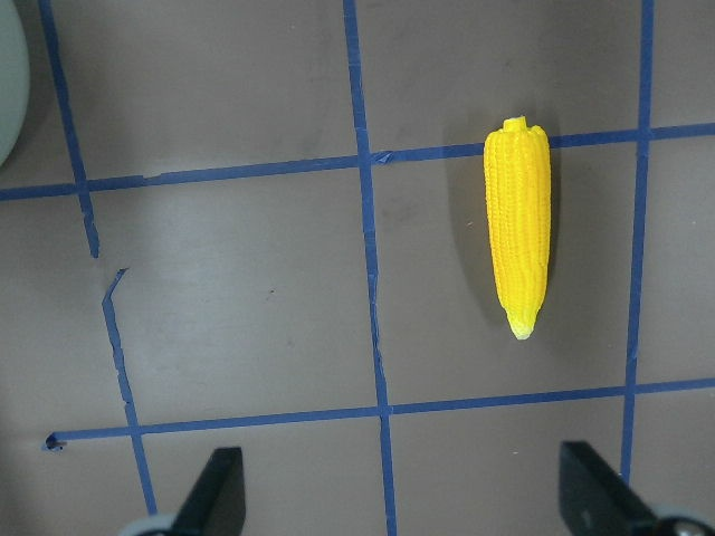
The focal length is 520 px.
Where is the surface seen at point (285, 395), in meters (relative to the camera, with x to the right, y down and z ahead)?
(-0.071, 0.121, 0.500)

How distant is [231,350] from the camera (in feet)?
1.597

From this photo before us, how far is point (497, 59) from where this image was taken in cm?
42.0

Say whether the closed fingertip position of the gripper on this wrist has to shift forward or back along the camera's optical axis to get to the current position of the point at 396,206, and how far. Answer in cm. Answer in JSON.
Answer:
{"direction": "forward", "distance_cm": 29.1}

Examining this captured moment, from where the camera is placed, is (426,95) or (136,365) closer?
(426,95)

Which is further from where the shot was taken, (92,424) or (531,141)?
(92,424)

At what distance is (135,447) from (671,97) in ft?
1.916

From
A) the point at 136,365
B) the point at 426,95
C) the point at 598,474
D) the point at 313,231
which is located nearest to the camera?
the point at 598,474

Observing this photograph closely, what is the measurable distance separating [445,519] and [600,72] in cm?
45.1

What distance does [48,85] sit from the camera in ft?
1.390

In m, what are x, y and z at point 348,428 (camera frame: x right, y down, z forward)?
(-0.011, 0.156, 0.509)

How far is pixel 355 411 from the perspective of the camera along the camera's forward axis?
504 millimetres

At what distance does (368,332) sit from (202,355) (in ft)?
0.516

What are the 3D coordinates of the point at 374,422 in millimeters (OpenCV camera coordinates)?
(15, 150, 508)

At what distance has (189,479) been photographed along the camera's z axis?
1.720ft

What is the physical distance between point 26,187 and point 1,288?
10.0cm

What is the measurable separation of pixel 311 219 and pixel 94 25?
0.231 m

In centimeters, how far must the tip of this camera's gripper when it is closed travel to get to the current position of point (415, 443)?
37.5

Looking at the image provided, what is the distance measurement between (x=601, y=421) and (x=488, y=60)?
14.06 inches

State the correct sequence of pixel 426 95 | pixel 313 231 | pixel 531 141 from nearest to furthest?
pixel 531 141 < pixel 426 95 < pixel 313 231

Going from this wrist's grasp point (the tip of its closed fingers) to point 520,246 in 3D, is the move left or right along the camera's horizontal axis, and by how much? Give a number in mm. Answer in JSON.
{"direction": "right", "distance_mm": 117}

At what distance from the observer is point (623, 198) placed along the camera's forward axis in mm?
451

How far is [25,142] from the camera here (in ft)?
1.429

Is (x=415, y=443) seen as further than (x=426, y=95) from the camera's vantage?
Yes

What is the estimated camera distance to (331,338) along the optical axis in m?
0.484

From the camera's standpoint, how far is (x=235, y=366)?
491mm

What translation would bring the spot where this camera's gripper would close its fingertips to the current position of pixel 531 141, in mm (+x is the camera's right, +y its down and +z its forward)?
(119, -156, 234)
